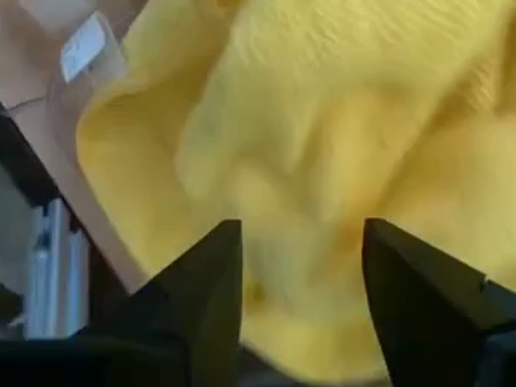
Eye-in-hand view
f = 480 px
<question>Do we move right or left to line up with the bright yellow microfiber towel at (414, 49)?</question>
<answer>right</answer>
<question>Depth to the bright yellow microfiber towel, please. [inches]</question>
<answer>3.9 inches</answer>
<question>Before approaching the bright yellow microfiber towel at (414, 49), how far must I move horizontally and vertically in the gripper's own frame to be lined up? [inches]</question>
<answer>0.8 inches to the right / 1.6 inches up</answer>
